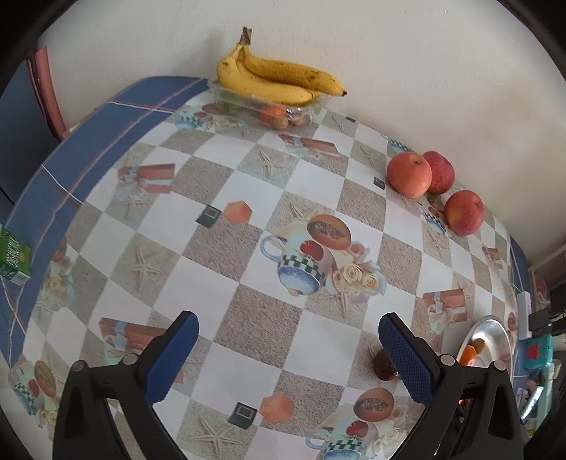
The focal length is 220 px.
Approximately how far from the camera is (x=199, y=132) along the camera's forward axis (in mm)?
271

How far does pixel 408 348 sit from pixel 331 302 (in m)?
0.13

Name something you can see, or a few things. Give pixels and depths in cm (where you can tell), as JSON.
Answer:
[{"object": "counter", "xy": [198, 283], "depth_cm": 19.0}, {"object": "clear plastic tray", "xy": [318, 103]}]

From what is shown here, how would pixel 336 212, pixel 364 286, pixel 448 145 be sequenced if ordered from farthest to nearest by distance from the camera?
pixel 448 145 > pixel 336 212 > pixel 364 286

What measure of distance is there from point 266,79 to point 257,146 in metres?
0.13

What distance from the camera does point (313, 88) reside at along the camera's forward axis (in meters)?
0.26

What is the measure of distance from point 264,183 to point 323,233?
0.296 feet

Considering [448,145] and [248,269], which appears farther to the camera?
[448,145]

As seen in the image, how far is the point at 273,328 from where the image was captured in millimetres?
187

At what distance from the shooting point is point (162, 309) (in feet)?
0.56

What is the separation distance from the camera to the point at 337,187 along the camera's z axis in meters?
0.27

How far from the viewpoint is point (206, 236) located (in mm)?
209

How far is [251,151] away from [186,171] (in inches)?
3.49

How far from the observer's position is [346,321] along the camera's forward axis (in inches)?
7.95

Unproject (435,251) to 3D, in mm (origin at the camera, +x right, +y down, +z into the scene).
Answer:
(210, 3, 256)

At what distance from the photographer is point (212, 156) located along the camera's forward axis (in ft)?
0.83

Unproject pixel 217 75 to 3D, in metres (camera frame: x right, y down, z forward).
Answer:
(-0.110, -0.275, 0.250)
